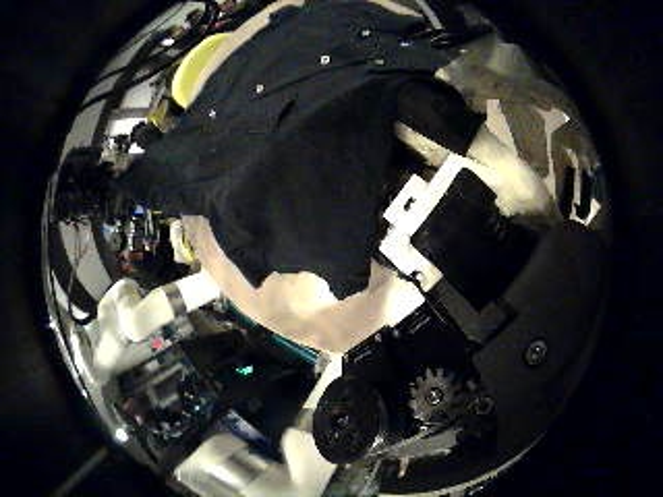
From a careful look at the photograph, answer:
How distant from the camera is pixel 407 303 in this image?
0.137 meters

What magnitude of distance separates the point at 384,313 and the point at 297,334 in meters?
0.140

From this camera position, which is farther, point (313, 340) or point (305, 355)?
point (305, 355)

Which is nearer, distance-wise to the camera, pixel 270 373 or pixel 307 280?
pixel 307 280

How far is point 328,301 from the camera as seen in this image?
177 mm

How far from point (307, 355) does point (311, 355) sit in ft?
0.043

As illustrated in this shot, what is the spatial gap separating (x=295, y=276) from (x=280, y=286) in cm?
3.4

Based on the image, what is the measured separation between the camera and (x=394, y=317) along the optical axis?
0.478 feet

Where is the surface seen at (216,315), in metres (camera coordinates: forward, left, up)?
(0.431, 0.371, -0.241)

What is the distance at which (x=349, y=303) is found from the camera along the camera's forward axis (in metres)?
0.165

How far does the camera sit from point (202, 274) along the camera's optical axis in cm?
39.7

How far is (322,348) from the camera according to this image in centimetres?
20.1

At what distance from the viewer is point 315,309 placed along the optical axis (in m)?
0.188

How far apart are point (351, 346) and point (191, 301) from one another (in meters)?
0.427

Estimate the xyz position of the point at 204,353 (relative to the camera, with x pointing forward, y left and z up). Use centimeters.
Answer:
(29.5, 33.1, -29.5)

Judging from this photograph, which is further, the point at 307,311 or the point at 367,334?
the point at 307,311

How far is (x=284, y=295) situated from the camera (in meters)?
0.206

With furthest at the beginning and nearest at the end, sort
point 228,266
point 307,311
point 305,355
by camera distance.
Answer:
point 305,355 → point 228,266 → point 307,311

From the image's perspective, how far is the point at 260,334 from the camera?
0.356 metres

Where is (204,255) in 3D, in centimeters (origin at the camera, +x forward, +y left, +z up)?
(30.2, 28.1, -2.6)

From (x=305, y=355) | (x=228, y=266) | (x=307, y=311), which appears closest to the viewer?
(x=307, y=311)

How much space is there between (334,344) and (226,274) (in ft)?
0.760

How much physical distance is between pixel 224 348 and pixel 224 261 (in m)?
0.315
